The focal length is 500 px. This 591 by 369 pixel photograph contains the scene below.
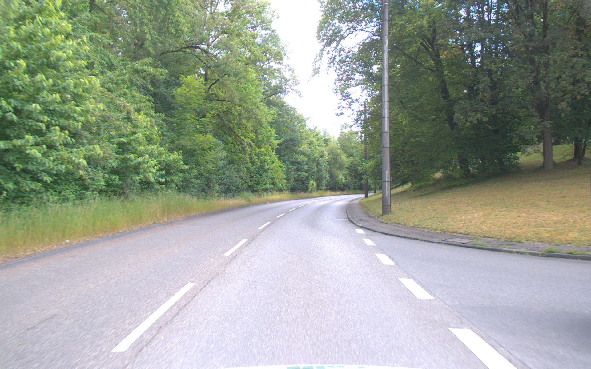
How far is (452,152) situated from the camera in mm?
27111

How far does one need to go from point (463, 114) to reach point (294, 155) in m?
42.1

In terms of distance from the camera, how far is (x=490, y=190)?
2177 centimetres

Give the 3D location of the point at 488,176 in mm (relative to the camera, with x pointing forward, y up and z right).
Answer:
(26729, 232, 10096)

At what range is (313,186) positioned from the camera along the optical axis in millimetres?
79263

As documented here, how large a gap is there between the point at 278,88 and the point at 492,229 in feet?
162

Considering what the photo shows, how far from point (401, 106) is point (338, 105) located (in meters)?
3.90

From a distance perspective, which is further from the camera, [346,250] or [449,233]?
[449,233]

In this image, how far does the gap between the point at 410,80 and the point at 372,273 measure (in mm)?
20684

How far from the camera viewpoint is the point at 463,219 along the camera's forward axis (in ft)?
51.6

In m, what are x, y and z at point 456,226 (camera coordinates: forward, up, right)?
(15.04, -1.30, 4.72)

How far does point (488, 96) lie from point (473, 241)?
16.1 m

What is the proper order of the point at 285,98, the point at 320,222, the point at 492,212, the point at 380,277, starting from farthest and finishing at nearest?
the point at 285,98 → the point at 320,222 → the point at 492,212 → the point at 380,277

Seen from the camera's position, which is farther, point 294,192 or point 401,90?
point 294,192

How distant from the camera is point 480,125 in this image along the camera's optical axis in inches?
1069

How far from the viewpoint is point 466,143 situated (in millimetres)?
27362

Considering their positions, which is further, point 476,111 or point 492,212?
point 476,111

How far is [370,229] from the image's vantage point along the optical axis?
17.1 meters

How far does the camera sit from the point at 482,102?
2324cm

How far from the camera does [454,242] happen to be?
1307cm

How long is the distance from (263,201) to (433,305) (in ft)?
111

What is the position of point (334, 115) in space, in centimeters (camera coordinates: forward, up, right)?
(2959, 374, 205)

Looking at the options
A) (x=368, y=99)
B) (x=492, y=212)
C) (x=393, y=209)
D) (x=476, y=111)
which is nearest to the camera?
(x=492, y=212)
